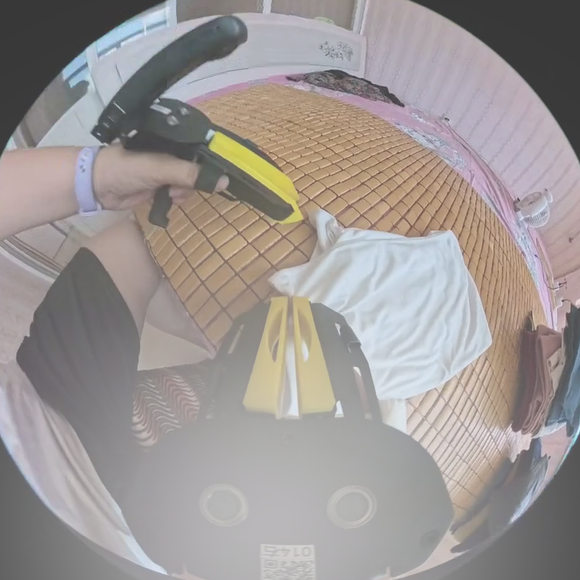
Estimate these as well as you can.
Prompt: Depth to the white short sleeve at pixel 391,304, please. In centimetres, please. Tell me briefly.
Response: Approximately 15.1 cm.

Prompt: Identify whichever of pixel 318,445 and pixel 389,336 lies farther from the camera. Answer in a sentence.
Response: Pixel 389,336 is more distant.

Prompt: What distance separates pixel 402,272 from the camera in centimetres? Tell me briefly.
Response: Estimated at 16.1 cm.

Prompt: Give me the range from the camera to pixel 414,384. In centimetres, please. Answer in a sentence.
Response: The camera is 12.7 cm from pixel 414,384.

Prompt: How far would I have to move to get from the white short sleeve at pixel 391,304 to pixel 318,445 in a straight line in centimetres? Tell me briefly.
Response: Around 14.5 cm.

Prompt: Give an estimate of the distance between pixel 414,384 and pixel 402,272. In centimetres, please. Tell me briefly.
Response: Straight line: 11.0 cm.

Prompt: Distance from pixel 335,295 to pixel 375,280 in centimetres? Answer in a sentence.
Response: I'd say 4.4 cm.

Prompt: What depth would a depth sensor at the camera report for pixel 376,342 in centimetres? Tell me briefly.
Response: About 14.2 cm.

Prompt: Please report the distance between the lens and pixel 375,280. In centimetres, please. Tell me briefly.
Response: 15.8 cm, roughly.

